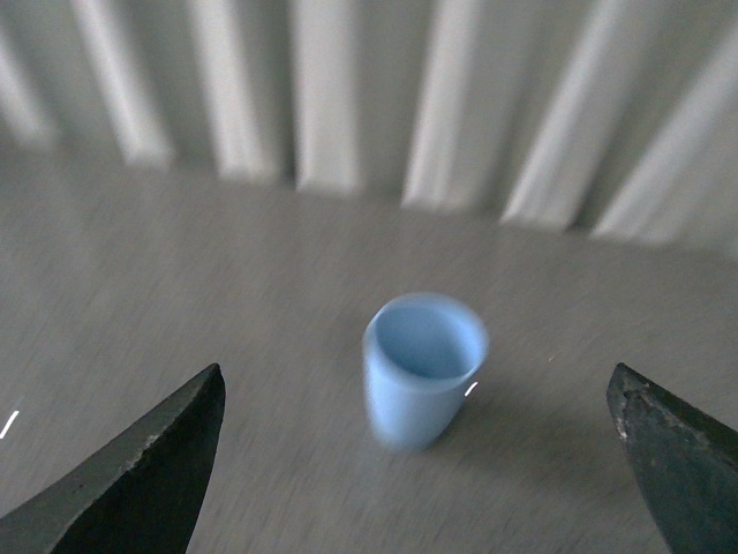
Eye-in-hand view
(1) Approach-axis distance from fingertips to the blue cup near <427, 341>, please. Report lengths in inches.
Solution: 8.4in
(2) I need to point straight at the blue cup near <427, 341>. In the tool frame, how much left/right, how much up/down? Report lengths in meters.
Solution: 0.038m to the right, then 0.149m down
